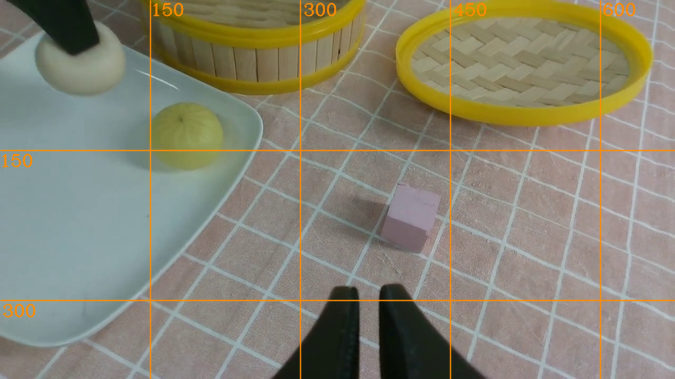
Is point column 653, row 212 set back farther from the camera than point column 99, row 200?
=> yes
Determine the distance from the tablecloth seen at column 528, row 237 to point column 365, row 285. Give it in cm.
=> Around 14.5 cm.
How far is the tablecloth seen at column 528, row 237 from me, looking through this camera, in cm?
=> Its depth is about 39.5 cm.
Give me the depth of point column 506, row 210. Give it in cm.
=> Looks like 40.8 cm.
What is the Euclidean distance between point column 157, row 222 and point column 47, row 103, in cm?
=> About 15.7 cm, straight-line.
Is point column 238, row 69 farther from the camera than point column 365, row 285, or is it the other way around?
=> That would be point column 238, row 69.
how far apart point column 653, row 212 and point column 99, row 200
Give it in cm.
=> 46.0 cm
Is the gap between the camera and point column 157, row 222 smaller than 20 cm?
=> no
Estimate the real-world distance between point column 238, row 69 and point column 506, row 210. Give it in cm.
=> They're about 26.7 cm apart.
